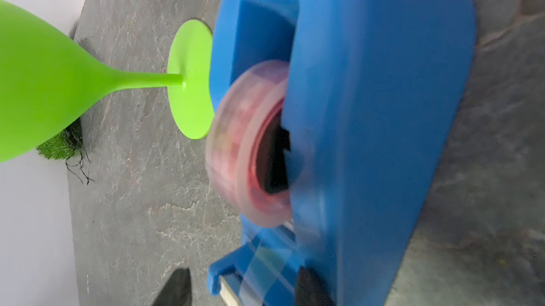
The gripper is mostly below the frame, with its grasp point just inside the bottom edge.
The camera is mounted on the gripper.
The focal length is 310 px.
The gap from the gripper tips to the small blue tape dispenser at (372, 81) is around 6.9 cm.
